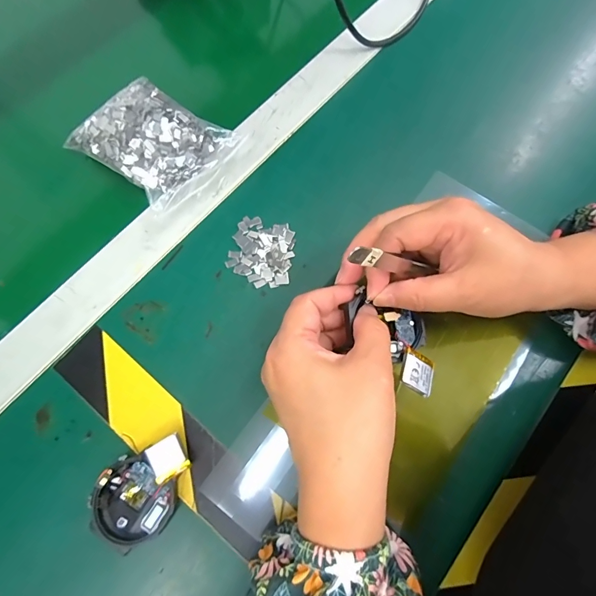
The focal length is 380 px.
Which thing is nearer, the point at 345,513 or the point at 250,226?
the point at 345,513

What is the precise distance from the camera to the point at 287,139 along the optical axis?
1.076 ft

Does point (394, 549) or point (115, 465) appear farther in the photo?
point (115, 465)

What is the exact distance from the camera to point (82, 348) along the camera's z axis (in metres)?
0.277

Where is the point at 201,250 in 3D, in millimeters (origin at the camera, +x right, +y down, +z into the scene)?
(-76, -38, 301)

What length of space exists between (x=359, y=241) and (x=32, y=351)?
23.9 cm

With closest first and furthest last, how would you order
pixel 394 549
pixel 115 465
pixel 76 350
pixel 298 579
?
pixel 298 579 → pixel 394 549 → pixel 115 465 → pixel 76 350

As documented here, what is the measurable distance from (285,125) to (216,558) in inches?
12.86

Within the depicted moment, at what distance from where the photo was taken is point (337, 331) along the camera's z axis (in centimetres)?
24.7

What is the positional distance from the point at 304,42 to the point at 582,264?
0.612 m

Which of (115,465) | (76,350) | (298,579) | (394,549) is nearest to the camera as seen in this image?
(298,579)

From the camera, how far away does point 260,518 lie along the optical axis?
0.792 ft

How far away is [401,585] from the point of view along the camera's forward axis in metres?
0.173

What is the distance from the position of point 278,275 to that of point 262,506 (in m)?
0.156

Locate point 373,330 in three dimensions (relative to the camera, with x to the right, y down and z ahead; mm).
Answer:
(41, 18, 207)

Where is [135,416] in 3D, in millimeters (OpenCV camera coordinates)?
(-109, 80, 261)

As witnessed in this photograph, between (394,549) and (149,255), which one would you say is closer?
(394,549)

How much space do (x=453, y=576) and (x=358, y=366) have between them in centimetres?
15.5

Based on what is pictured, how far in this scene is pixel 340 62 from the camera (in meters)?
0.357

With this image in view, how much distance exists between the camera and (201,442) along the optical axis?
0.255 meters

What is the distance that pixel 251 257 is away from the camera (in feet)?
0.953

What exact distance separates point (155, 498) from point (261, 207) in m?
0.217

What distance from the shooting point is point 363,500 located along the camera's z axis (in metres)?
0.172
